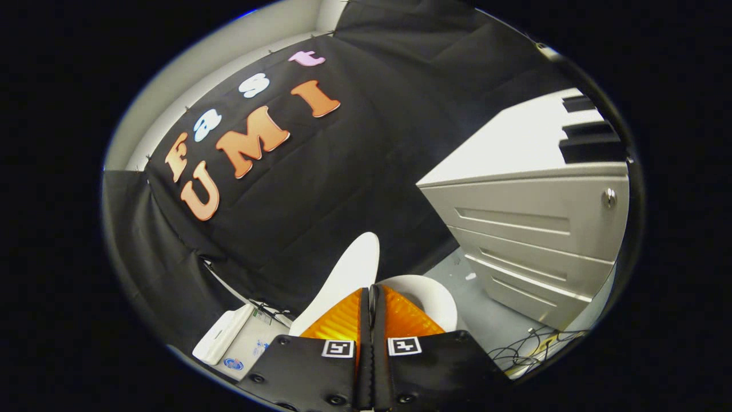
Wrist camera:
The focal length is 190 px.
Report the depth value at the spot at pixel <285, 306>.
113.6 centimeters.
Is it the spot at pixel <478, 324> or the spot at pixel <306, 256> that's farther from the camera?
The spot at pixel <306, 256>.
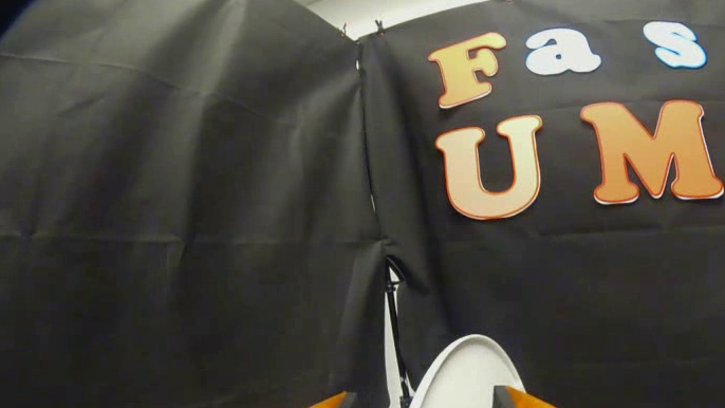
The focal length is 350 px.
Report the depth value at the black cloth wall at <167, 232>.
63.8 centimeters.
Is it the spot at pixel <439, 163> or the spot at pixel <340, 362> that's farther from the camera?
The spot at pixel <439, 163>.
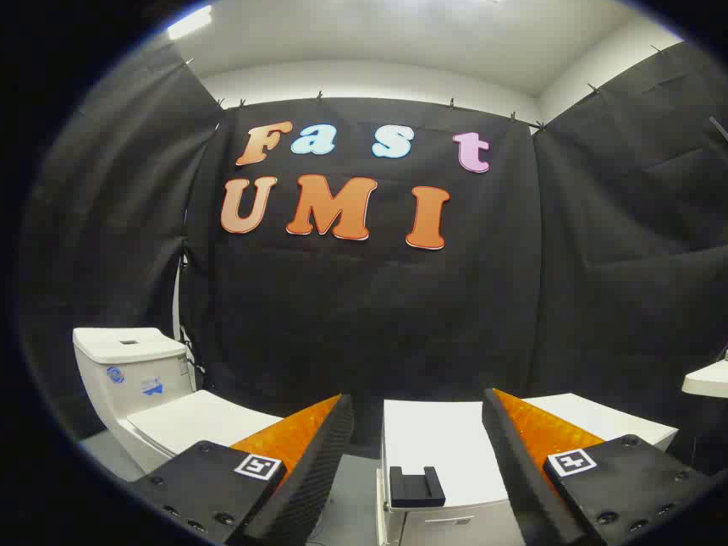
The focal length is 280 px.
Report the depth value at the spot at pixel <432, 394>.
108.6 centimeters.
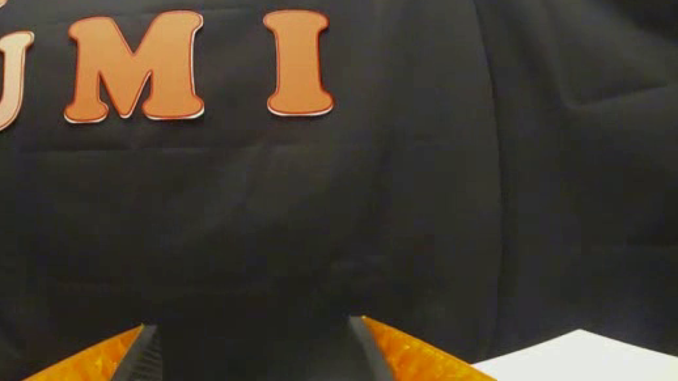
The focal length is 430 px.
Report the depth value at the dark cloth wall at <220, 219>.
101.9 centimeters.
